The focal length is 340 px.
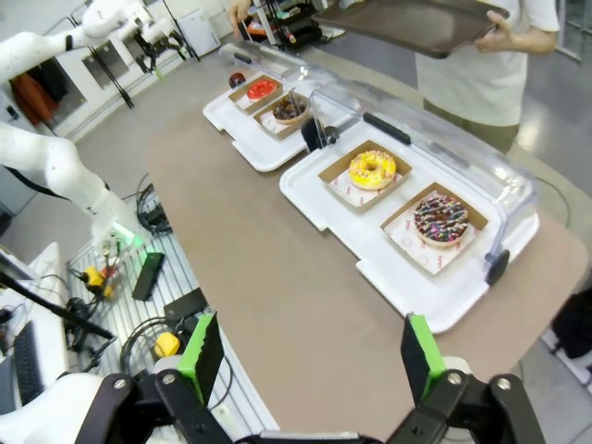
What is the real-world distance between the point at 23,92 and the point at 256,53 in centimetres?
360.5

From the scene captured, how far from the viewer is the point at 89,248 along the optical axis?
1070 millimetres

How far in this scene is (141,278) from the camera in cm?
88.8

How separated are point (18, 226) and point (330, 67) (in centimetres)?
387.5

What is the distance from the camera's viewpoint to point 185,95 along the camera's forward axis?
308.5 cm

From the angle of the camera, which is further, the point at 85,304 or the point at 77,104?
the point at 77,104

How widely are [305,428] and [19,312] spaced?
3.726 ft

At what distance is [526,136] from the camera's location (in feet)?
5.370

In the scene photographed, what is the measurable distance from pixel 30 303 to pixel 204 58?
352.6 centimetres

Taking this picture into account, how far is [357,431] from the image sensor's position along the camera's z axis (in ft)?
1.357

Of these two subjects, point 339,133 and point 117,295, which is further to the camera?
point 117,295

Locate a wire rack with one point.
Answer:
(186, 269)

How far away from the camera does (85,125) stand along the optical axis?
11.554ft

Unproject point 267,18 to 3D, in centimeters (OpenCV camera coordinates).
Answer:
(-27.4, -199.6, 273.3)

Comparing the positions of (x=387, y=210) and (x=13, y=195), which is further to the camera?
(x=13, y=195)

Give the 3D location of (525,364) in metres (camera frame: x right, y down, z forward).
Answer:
(0.884, 0.525, 1.003)

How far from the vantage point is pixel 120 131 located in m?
3.169

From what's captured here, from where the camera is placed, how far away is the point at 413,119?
0.460 m
